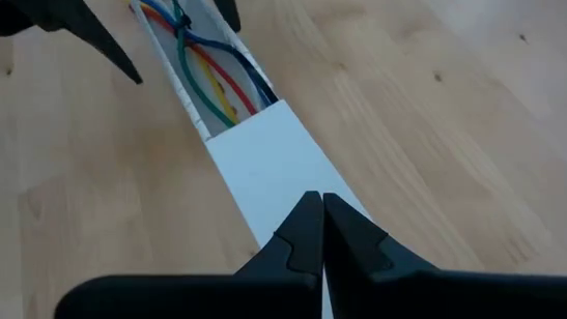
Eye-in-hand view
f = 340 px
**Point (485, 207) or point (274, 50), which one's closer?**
Looks like point (485, 207).

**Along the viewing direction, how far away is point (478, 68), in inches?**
Its depth is about 9.7 in.

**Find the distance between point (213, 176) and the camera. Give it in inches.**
The camera is 9.5 in from point (213, 176).

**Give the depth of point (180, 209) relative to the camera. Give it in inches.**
It's about 9.2 in away.

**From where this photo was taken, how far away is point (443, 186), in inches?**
8.4 in from the camera.

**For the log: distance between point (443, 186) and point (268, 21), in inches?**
Estimated: 7.9 in.

